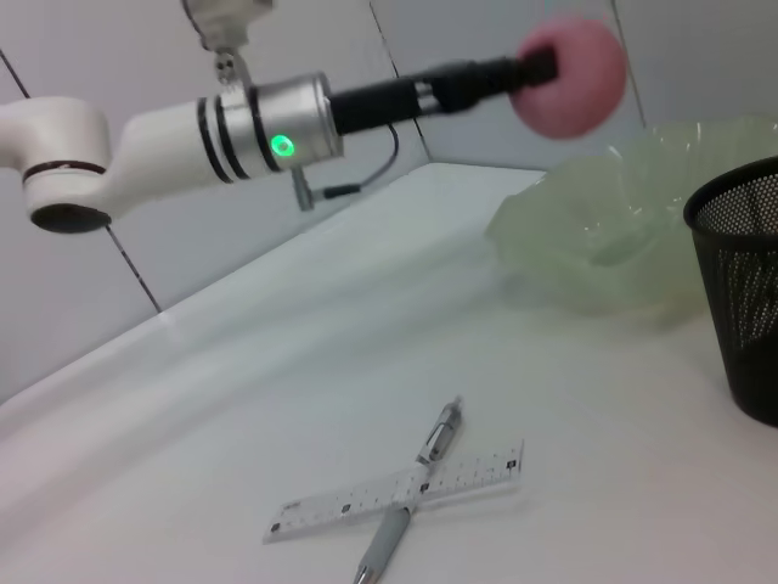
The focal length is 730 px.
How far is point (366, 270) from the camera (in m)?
0.738
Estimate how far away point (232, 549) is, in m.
0.431
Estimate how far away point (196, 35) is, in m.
0.822
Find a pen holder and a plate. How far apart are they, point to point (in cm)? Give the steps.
Pen holder: pixel (742, 293), depth ≈ 32.5 cm
Plate: pixel (608, 237), depth ≈ 57.8 cm
Offset across the image ≈ 4.6 cm
Depth offset = 57.8 - 32.5 = 25.3 cm
Distance = √(offset across the image² + depth offset²) = √(4.6² + 25.3²) = 25.7 cm
